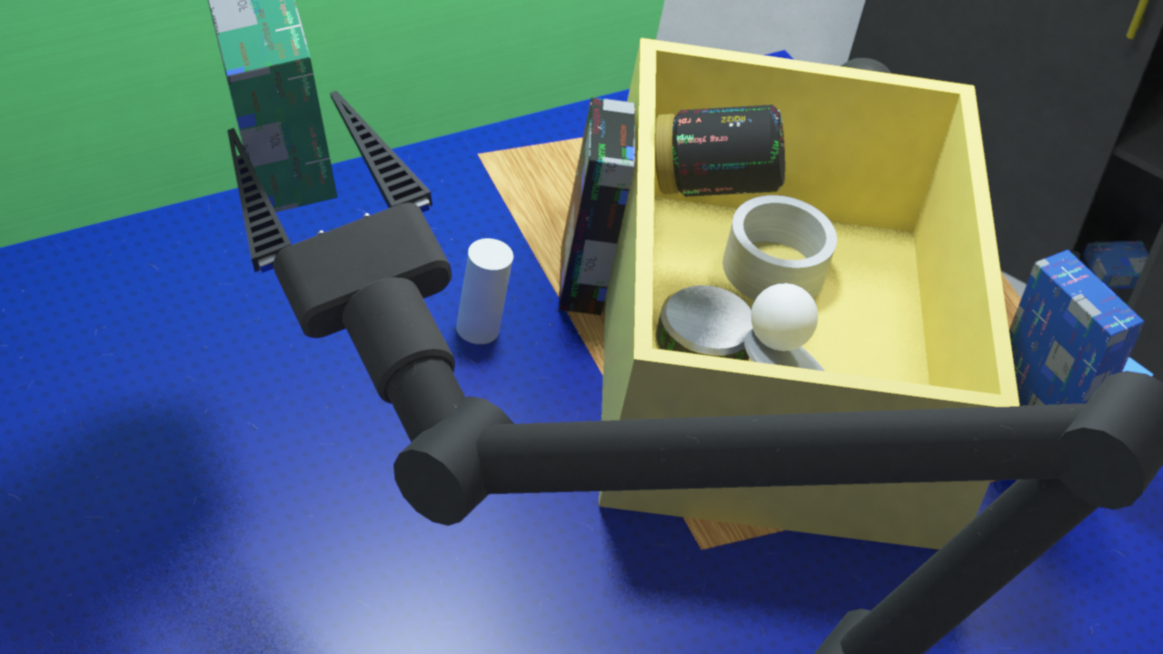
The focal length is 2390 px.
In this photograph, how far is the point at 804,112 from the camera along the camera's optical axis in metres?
2.128

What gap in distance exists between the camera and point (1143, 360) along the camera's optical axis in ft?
10.575

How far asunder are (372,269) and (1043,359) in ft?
2.116

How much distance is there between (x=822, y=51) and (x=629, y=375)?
2.229 metres

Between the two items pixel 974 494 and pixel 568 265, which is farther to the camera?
pixel 568 265

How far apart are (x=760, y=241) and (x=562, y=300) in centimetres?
21.9

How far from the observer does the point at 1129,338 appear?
6.350 ft

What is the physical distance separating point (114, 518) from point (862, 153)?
757 millimetres

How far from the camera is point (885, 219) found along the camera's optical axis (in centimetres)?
221.3

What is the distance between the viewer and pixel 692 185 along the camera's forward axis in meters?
1.993

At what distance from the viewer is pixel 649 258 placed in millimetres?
1889

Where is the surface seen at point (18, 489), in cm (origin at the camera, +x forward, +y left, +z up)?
(184.3, 43.5, -12.5)

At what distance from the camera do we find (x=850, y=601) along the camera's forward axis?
1892 mm

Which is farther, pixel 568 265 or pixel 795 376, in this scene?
pixel 568 265

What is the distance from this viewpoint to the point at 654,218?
2181mm

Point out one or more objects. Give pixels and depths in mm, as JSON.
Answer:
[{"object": "ball", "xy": [784, 317], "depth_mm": 1990}]

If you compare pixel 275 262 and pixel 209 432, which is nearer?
pixel 275 262

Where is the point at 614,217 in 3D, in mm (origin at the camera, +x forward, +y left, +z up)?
(2002, -28, 92)
